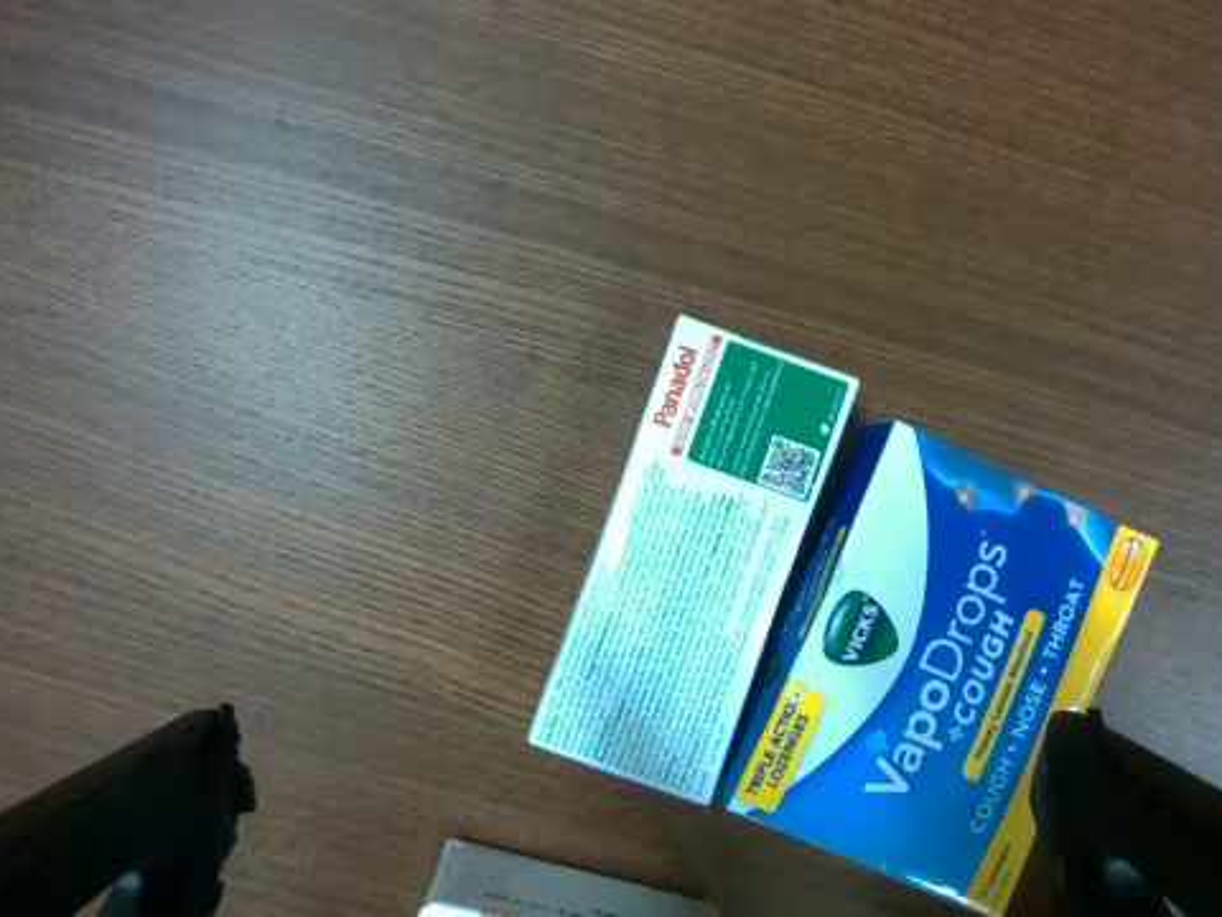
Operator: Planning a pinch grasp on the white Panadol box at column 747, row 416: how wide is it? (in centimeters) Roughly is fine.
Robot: 5 centimetres
